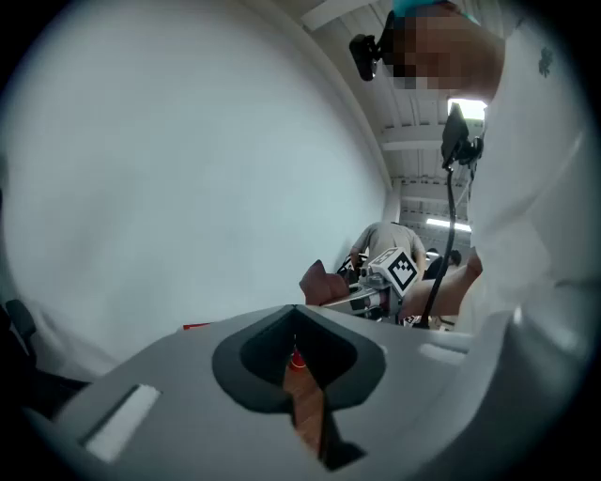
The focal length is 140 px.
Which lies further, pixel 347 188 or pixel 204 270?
pixel 347 188

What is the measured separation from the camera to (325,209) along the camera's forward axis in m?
1.042

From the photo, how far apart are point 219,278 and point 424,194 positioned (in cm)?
291.4

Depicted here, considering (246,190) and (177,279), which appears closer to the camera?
(177,279)

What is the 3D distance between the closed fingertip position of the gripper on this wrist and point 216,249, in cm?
60.1

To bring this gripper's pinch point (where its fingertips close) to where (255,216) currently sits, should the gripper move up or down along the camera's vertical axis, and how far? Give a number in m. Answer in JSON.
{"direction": "up", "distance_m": 0.172}

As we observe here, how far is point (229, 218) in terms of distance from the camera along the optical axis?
596 millimetres

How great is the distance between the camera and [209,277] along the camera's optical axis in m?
0.560

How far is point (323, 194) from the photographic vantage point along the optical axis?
1.002m

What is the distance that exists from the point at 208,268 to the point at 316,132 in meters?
1.066

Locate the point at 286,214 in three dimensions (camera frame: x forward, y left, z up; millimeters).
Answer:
(810, 86, 149)

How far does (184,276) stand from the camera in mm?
480

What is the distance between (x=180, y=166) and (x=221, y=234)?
1.078 ft

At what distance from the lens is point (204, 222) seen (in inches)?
20.56

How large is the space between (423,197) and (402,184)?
0.436 metres

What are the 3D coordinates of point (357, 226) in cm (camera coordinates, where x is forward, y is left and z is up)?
(145.1, -59.4, 14.3)

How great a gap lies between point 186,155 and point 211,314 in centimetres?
71.3

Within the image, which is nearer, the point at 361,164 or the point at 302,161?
the point at 302,161

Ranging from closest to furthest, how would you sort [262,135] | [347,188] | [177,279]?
[177,279], [262,135], [347,188]

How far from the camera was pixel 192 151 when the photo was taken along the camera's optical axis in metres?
0.431

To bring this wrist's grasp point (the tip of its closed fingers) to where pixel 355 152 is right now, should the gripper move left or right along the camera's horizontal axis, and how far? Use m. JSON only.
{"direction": "right", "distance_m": 0.532}

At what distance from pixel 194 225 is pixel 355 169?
139.8cm

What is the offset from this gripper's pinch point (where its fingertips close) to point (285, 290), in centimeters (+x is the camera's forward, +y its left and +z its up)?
(78.4, 11.1, -27.8)

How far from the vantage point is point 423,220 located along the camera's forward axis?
2.447 meters

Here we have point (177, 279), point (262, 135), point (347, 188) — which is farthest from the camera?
point (347, 188)

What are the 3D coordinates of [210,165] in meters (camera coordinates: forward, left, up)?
(0.498, 0.383, 0.315)

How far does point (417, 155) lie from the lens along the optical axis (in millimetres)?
1455
